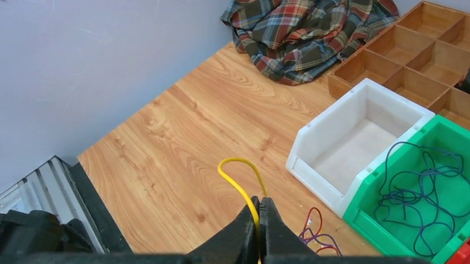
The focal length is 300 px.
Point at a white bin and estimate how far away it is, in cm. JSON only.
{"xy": [374, 118], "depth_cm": 49.7}
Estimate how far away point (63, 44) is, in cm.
56.5
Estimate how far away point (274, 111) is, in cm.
58.1
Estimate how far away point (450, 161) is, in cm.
41.5
